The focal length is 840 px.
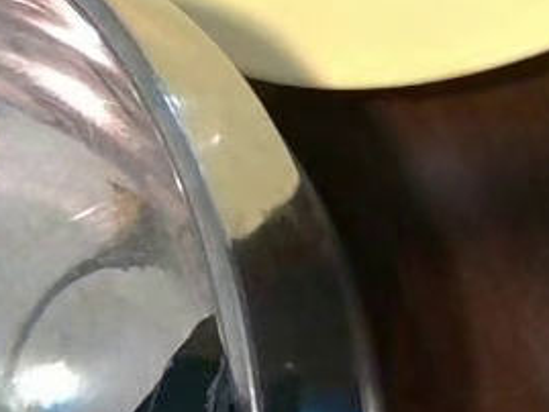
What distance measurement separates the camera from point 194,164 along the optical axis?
8.8 cm

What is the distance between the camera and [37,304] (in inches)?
6.30

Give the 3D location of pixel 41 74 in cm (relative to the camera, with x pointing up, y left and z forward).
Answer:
(2.1, 3.6, 13.9)

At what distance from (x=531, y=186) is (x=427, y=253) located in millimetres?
21

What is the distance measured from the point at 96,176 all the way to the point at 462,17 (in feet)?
0.214

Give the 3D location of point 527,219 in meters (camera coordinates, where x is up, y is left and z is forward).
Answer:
(-0.002, -0.040, 0.128)

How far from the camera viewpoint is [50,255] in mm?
157

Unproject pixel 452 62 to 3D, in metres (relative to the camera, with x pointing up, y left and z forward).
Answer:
(0.021, -0.026, 0.120)

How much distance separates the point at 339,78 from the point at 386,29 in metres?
0.011

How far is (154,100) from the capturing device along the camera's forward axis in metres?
0.090

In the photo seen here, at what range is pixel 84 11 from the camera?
0.094m

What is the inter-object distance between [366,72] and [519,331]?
47mm

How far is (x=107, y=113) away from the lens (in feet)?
0.443

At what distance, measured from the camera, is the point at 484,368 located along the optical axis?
0.423 feet

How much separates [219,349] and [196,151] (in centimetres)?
2.1

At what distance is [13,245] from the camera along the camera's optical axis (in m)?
0.162

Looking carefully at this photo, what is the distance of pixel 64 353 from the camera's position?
0.156 metres

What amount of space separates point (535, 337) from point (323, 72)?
0.175 ft
